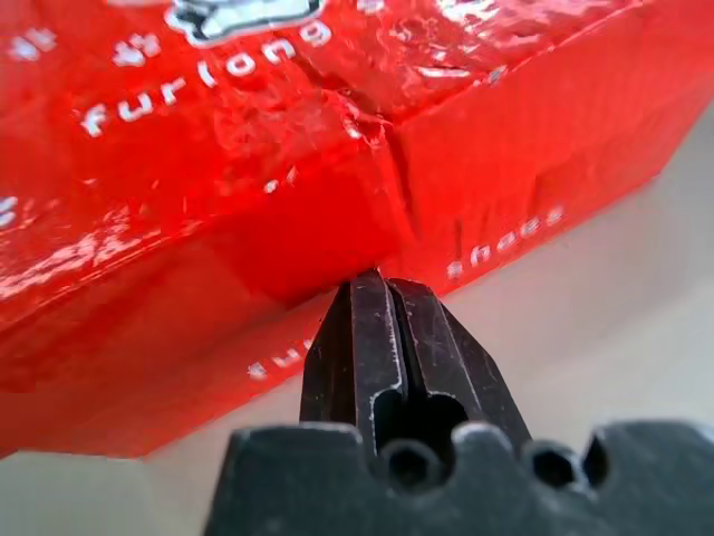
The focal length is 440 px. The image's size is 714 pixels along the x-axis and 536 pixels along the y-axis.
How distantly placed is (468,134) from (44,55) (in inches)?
3.51

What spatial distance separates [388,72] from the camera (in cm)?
7.7

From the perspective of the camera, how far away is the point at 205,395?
0.379 ft

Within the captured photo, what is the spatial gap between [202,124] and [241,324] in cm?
4.0

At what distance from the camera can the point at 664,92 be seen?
0.099 meters

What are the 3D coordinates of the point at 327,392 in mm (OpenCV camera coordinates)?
(-4, 18, 65)

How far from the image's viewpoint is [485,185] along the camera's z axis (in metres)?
0.095

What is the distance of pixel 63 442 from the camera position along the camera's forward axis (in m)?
0.098

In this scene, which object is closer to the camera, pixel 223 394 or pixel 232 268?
pixel 232 268

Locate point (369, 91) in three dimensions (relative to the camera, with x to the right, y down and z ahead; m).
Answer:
(0.003, -0.030, 0.075)

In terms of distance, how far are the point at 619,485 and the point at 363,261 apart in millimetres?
58

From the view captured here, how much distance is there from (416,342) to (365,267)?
0.027 m

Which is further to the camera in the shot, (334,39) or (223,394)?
(223,394)

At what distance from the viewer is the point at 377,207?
0.083m

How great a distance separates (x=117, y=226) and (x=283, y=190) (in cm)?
2.8

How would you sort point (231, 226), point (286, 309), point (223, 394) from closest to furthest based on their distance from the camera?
point (231, 226) → point (286, 309) → point (223, 394)

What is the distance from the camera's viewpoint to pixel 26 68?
91mm

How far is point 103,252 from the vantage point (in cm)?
6.9

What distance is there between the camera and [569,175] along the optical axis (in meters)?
0.111

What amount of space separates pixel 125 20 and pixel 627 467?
4.57 inches

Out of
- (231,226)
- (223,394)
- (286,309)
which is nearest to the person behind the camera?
(231,226)

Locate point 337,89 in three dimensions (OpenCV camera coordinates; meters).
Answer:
(-0.002, -0.031, 0.077)

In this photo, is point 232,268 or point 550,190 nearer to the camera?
point 232,268
